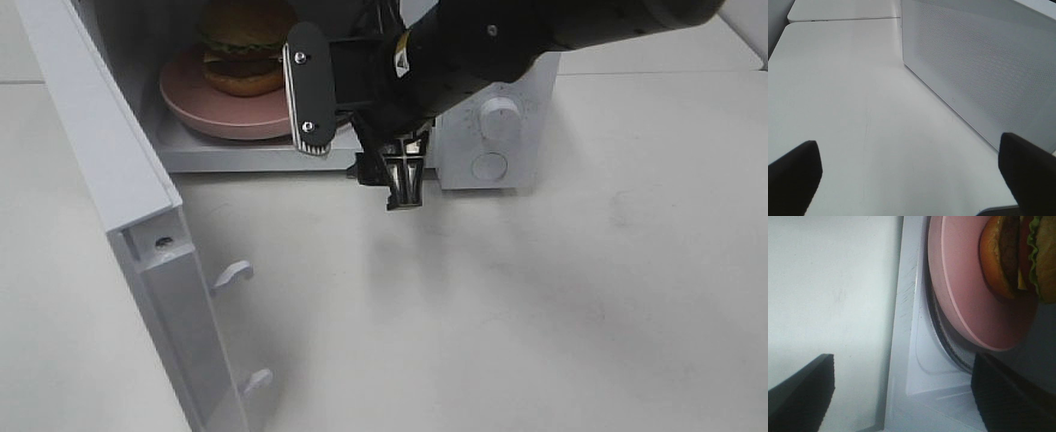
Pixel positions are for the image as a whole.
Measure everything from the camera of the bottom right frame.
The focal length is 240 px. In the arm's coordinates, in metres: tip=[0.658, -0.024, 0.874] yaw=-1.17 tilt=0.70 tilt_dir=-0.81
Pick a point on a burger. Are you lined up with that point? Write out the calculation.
Burger: at (1013, 251)
Going straight down, the gripper lands at: (816, 327)
Gap right in the picture ≈ 0.175 m
Gap up in the picture ≈ 0.074 m
Picture right, in the arm's axes = (cos(yaw), sin(yaw)) = (cos(-1.17), sin(-1.17)) = (0.390, -0.921)
Picture up, in the arm's axes = (-sin(yaw), cos(yaw)) = (0.921, 0.390)
Move = gap right × picture right + gap up × picture up = 0.175 × (0.390, -0.921) + 0.074 × (0.921, 0.390) = (0.136, -0.132) m
New position = tip + move = (0.658, -0.024) + (0.136, -0.132) = (0.794, -0.156) m
Length of the move = √(0.136² + (-0.132)²) = 0.190 m
Lined up (within 0.02 m)? 0.190 ≥ 0.02, so no
